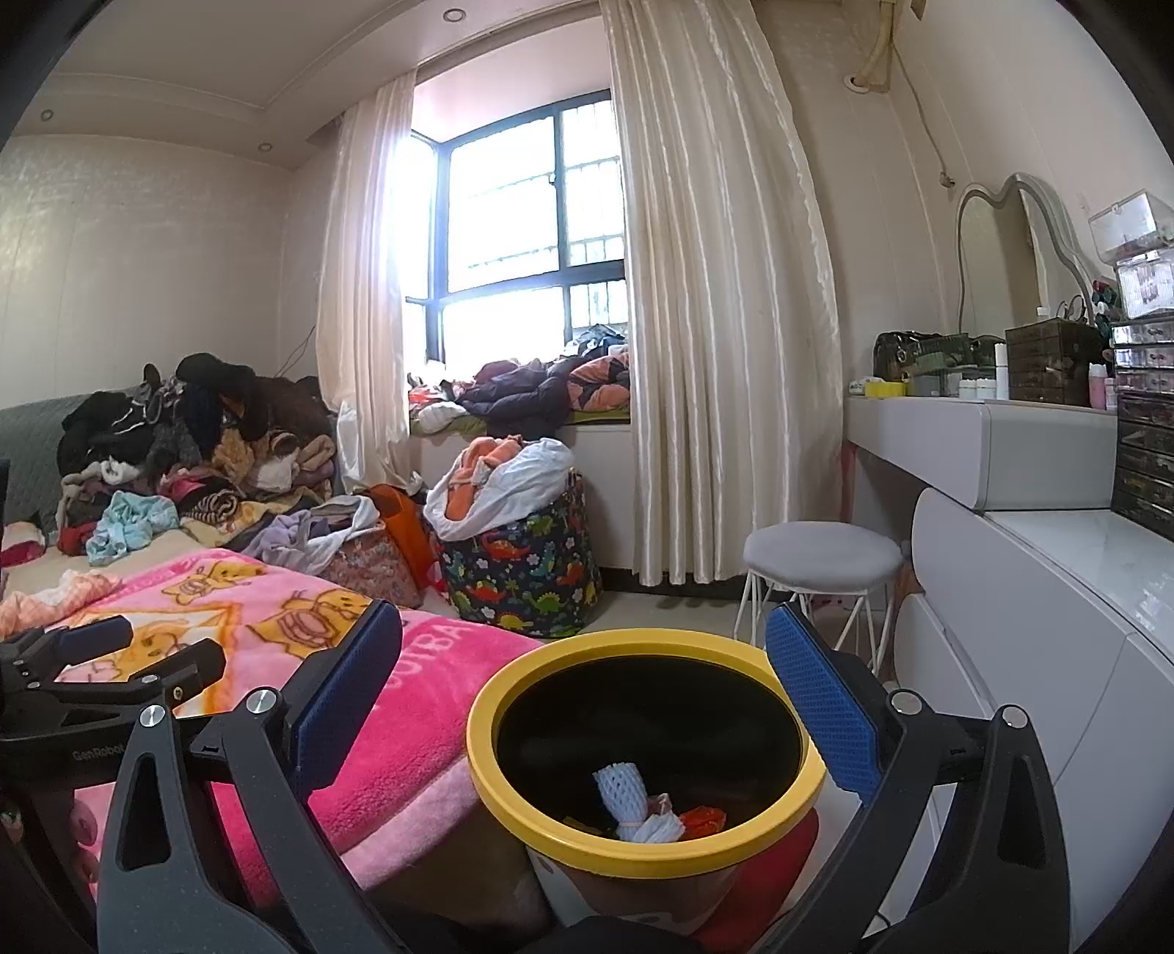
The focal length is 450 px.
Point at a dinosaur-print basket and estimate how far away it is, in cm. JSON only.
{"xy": [527, 577], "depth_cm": 130.8}
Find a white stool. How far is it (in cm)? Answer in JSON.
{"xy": [813, 558], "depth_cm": 77.6}
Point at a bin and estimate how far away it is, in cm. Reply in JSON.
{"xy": [690, 707], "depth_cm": 39.1}
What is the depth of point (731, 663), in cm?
37.3
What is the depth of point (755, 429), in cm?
130.0
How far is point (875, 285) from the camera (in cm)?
115.3
